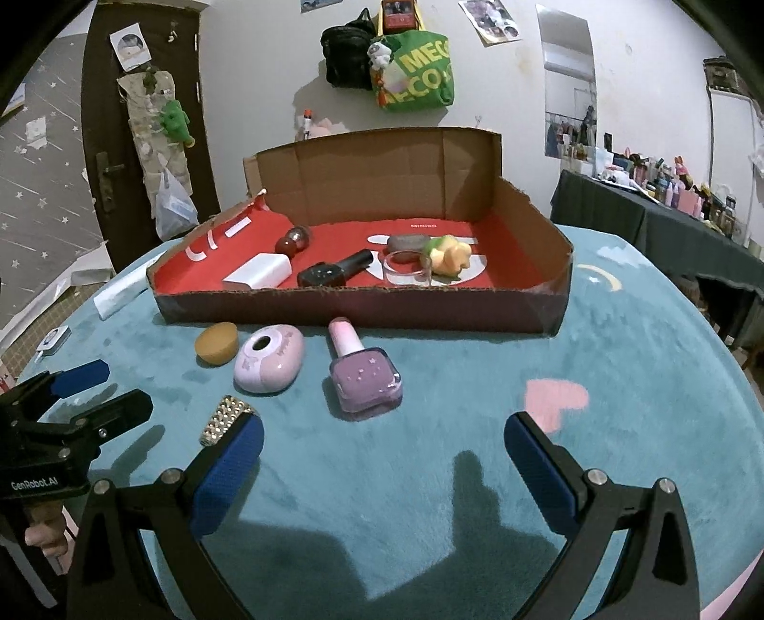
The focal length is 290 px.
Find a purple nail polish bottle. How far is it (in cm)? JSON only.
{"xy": [362, 378], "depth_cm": 15.4}
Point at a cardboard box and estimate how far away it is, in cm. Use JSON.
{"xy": [362, 305], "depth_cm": 19.2}
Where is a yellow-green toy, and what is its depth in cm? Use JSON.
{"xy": [449, 252], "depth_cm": 24.1}
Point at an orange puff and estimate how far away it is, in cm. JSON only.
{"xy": [217, 343], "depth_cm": 19.0}
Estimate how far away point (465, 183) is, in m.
0.356
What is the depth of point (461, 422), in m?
0.146
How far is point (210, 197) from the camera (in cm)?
130.5
